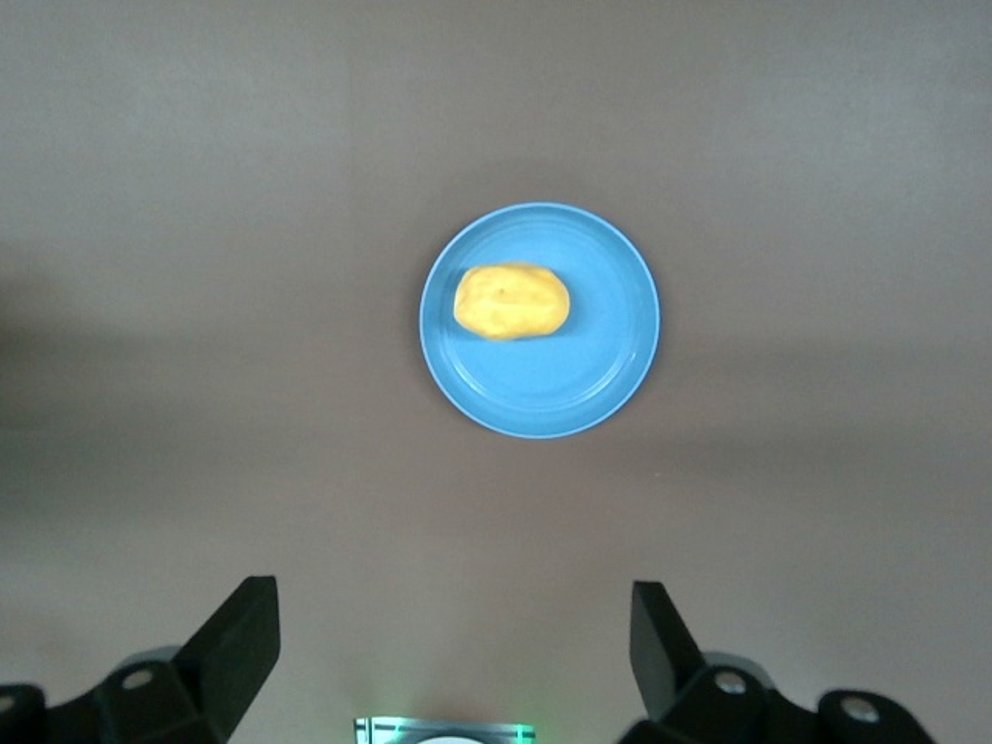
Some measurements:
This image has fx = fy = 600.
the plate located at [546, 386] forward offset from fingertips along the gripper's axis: 37.3 centimetres
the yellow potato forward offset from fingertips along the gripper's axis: 30.8 centimetres
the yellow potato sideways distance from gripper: Right: 1.7 centimetres
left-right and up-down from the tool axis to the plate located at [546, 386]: Right: 5.6 centimetres, up: 0.6 centimetres
